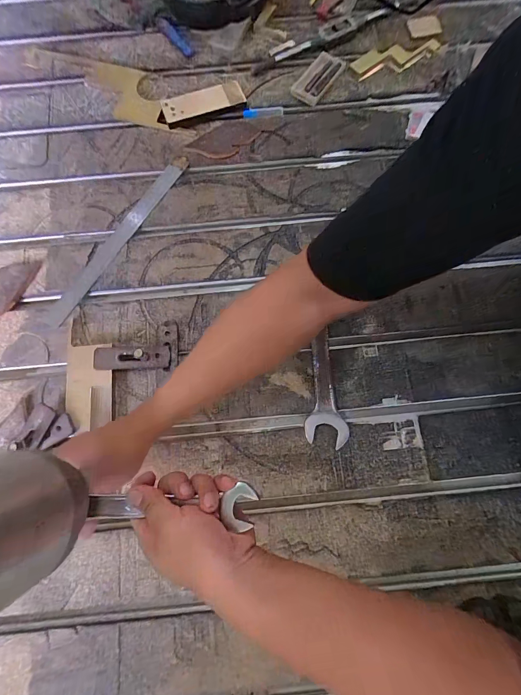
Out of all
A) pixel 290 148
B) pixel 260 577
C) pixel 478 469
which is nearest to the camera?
pixel 260 577

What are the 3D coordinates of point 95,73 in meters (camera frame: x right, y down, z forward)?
(-0.281, -0.466, 0.536)

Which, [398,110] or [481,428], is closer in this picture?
[481,428]

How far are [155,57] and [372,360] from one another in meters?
0.61

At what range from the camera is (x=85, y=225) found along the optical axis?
1.581 feet

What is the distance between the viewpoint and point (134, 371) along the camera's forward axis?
431 mm

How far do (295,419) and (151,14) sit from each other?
0.74m

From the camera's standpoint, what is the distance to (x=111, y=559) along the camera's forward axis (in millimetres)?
386

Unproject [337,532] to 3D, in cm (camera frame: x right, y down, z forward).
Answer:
(9.5, 22.9, 39.4)

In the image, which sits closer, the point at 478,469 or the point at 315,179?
the point at 478,469

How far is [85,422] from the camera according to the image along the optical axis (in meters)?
0.41

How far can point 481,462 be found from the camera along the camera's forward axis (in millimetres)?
406

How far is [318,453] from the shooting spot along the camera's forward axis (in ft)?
1.35

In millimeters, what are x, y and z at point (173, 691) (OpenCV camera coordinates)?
(-98, 388, 359)

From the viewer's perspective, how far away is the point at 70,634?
370mm

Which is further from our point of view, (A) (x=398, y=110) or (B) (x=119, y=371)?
(A) (x=398, y=110)

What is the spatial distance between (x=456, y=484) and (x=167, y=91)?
0.73 meters

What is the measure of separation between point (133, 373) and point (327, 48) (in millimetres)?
624

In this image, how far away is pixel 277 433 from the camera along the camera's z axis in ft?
1.38

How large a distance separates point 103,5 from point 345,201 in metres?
0.53

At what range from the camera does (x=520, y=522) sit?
1.279ft

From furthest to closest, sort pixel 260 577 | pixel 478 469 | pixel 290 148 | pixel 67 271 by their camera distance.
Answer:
pixel 290 148 > pixel 67 271 > pixel 478 469 > pixel 260 577

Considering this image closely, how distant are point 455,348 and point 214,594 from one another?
0.41 meters
